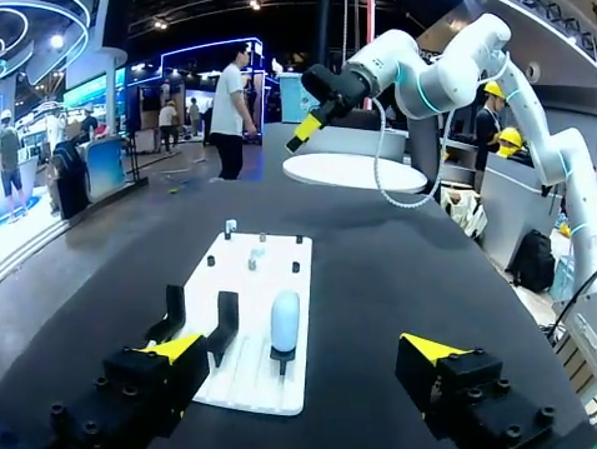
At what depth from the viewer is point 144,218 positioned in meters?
2.198

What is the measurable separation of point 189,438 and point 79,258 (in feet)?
6.953

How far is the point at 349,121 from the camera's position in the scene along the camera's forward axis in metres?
1.366

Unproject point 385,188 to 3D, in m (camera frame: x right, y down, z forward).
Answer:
(0.288, -0.123, 0.839)

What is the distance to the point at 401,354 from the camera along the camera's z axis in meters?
0.100

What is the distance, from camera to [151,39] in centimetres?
437.8

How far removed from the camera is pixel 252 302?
286 millimetres

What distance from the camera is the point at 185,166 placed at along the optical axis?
3.877 metres

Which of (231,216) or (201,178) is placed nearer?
(231,216)

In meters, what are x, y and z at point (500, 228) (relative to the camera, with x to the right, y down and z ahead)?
(1.583, 0.001, 1.625)

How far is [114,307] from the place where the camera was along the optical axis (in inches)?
10.02

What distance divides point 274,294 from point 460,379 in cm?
25.6

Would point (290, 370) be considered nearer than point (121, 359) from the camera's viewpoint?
No

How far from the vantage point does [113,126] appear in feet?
8.557

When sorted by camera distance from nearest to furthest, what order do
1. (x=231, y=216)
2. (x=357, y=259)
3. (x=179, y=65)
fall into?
(x=357, y=259) < (x=231, y=216) < (x=179, y=65)

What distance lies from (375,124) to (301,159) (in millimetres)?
498

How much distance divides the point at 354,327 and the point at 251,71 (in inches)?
233.71

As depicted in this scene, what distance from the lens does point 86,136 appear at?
7.569 feet

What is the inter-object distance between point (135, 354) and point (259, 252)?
322mm

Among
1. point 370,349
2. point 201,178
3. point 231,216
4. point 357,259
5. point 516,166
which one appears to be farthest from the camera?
point 201,178

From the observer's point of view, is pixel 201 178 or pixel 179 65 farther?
pixel 179 65

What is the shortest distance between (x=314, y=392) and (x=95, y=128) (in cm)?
369.5

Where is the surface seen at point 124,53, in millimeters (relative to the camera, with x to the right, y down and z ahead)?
(-2184, -2205, 2238)
